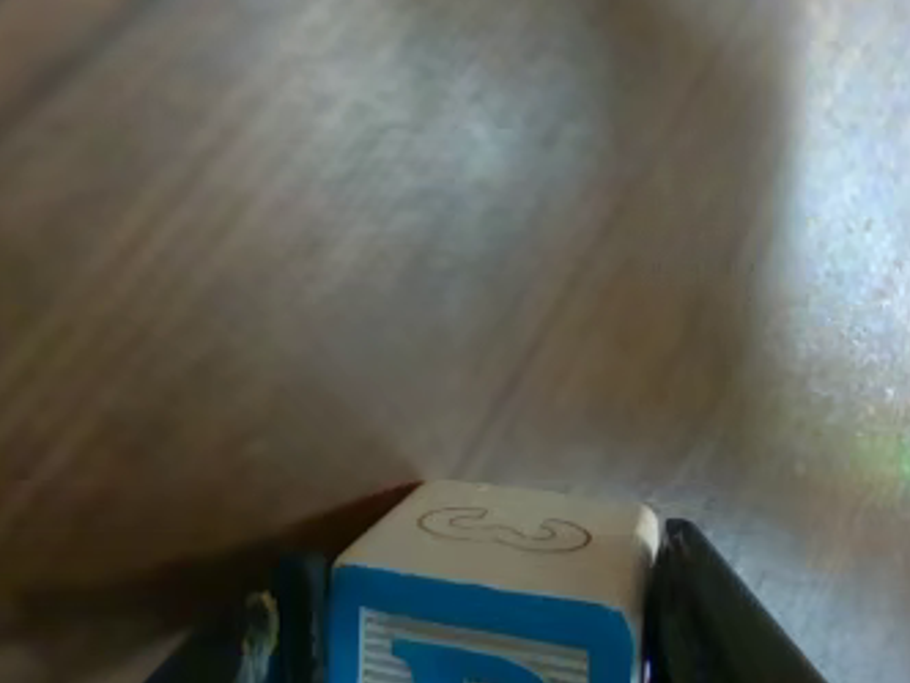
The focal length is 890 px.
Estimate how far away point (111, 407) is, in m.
0.090
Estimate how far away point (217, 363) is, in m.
0.097
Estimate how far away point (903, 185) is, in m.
0.195
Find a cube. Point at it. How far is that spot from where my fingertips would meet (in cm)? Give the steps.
Where the fingertips would meet: pixel (448, 588), depth ≈ 9.5 cm
Cube: pixel (494, 582), depth ≈ 7.9 cm
Ahead = object depth - fingertip depth = 7.9 - 9.5 = -1.6 cm
Right of the fingertips ≈ 0.4 cm
Down from the fingertips ≈ -0.6 cm
Total distance = √(ahead² + right² + down²) = √((-1.6)² + 0.4² + (-0.6)²) = 1.8 cm
